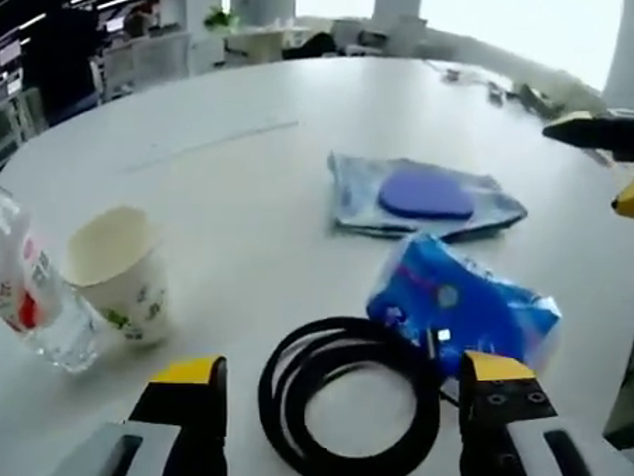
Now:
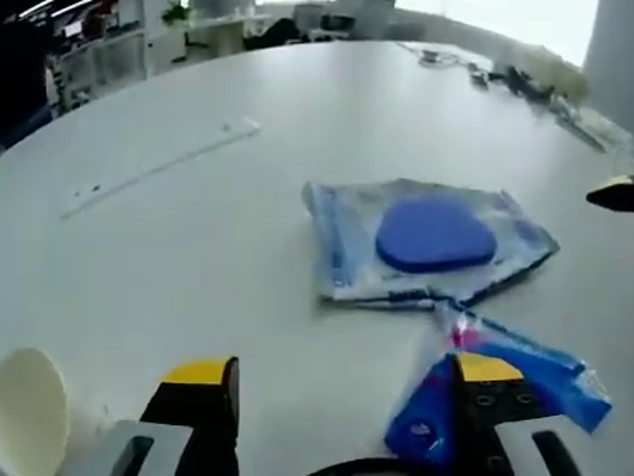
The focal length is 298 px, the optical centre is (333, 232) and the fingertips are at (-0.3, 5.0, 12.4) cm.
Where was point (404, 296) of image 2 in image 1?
[394, 229]
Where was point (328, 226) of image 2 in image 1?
[343, 179]
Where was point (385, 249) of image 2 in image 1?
[384, 199]
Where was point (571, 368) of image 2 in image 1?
[530, 298]
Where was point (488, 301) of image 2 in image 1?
[462, 243]
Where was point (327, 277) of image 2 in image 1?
[338, 211]
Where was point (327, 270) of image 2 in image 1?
[338, 206]
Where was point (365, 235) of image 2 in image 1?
[370, 189]
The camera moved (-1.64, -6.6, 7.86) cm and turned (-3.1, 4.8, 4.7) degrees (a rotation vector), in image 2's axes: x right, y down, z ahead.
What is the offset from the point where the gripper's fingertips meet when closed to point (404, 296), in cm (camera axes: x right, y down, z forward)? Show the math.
In image 1: (394, 229)
Lens distortion: small
Corrected for the turn = (394, 229) rotated by (3.1, -4.8, -4.7) degrees = (367, 209)
Shift in y = 209 - 296 = -87 px
Pixels from centre = 209 - 232 = -23 px
Depth = (focal length × move down - pixels from centre × move ahead) / shift = (298 × (-6.6) - (-23) × 7.86) / (-87) = (-1966.8 - (-180.78)) / (-87) = -1786.02 / (-87) = 20.5 cm
Right of the camera ≈ 5.1 cm
Down from the camera ≈ 4.6 cm
Offset = (right, down, depth) - fingertips = (5.1, 4.6, 20.5) - (-0.3, 5.0, 12.4) = (5.4, -0.4, 8.1) cm
Would the fingertips close on that exact spot? no
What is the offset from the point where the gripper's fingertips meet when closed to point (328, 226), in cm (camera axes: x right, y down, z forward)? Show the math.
In image 1: (343, 179)
Lens distortion: small
Corrected for the turn = (343, 179) rotated by (3.1, -4.8, -4.7) degrees = (313, 162)
Shift in y = 162 - 226 = -64 px
Pixels from centre = 162 - 232 = -70 px
Depth = (focal length × move down - pixels from centre × move ahead) / shift = (298 × (-6.6) - (-70) × 7.86) / (-64) = (-1966.8 - (-550.2)) / (-64) = -1416.6 / (-64) = 22.1 cm
Right of the camera = (x - centre x) × depth / focal length = (328 - 333) × 22.1 / 298 = -0.4 cm
Down from the camera = (y - centre y) × depth / focal length = (226 - 232) × 22.1 / 298 = -0.4 cm
Offset = (right, down, depth) - fingertips = (-0.4, -0.4, 22.1) - (-0.3, 5.0, 12.4) = (-0.1, -5.4, 9.7) cm
Would the fingertips close on that exact spot? no
